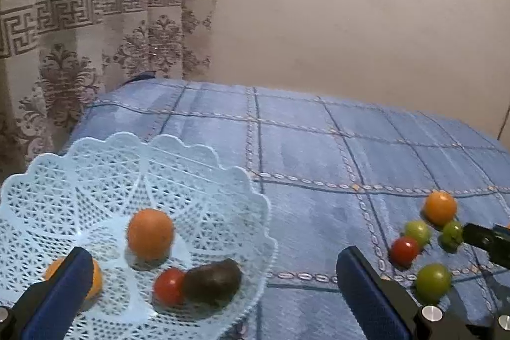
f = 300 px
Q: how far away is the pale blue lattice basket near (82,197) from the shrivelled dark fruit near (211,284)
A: About 6.2 in apart.
